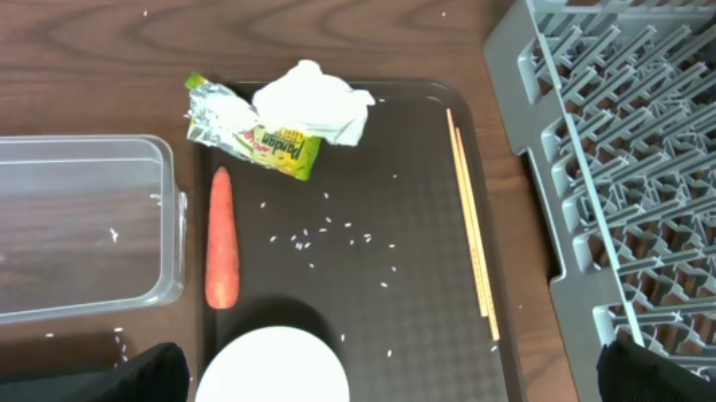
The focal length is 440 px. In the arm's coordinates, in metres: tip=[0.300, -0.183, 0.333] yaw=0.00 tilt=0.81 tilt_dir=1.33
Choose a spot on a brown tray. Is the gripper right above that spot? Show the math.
Brown tray: pixel (419, 330)
Going straight down, the gripper lands at: (306, 356)
Error right in the picture ≈ 0.111 m
Error up in the picture ≈ 0.025 m
Picture right, in the arm's axes = (cos(yaw), sin(yaw)) = (cos(0.00), sin(0.00)) = (1.000, 0.000)
Picture up, in the arm's axes = (-sin(yaw), cos(yaw)) = (0.000, 1.000)
Move = error right × picture right + error up × picture up = 0.111 × (1.000, 0.000) + 0.025 × (0.000, 1.000) = (0.111, 0.025) m
New position = tip + move = (0.300, -0.183) + (0.111, 0.025) = (0.411, -0.158) m
Length of the move = √(0.111² + 0.025²) = 0.114 m
Lined up (within 0.02 m)? 0.114 ≥ 0.02, so no
